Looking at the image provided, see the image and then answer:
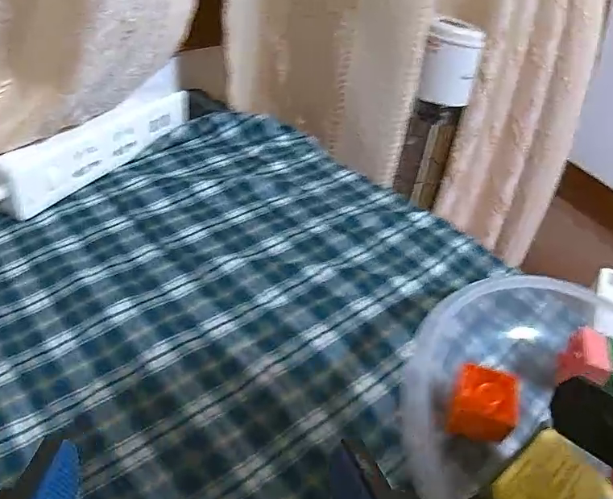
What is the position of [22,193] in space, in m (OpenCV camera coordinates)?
(-0.193, -0.044, 0.302)

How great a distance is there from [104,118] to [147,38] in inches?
3.02

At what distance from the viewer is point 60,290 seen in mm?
263

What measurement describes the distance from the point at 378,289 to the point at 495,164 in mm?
1024

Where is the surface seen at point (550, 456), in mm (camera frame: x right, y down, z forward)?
(112, 84, 186)

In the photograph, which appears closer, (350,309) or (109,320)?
(109,320)

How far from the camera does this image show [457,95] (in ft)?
1.93

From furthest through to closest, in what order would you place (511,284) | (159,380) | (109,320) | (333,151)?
(333,151) > (511,284) > (109,320) > (159,380)

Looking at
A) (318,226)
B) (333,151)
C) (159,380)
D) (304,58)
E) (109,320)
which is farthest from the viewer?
(333,151)

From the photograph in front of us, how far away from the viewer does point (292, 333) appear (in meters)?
0.26

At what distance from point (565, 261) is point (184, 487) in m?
2.01

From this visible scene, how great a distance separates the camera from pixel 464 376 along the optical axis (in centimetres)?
23.4

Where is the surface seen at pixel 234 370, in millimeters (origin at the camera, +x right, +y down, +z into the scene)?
(-35, 60, 239)

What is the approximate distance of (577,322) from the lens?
302mm

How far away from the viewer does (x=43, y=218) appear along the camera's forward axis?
317 millimetres

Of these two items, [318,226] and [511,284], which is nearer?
[511,284]

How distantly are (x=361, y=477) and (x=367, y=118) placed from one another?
48.7cm

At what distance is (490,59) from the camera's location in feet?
2.48

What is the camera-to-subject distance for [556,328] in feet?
1.00

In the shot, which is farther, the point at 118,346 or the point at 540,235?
the point at 540,235

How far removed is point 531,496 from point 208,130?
1.244ft

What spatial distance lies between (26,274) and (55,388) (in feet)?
0.31

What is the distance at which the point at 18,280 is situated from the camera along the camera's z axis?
0.868 ft
